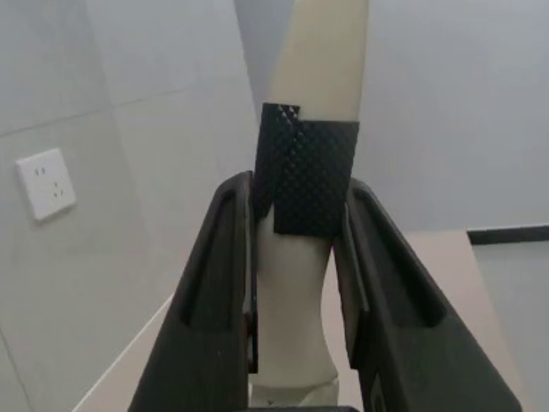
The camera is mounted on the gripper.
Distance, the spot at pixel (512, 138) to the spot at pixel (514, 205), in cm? 30.3
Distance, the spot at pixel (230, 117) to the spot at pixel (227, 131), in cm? 5.6
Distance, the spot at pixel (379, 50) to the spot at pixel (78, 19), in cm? 143.9
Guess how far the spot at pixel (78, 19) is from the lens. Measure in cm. 67.6
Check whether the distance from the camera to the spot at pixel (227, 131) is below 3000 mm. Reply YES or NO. YES
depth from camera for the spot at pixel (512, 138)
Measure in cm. 199.1
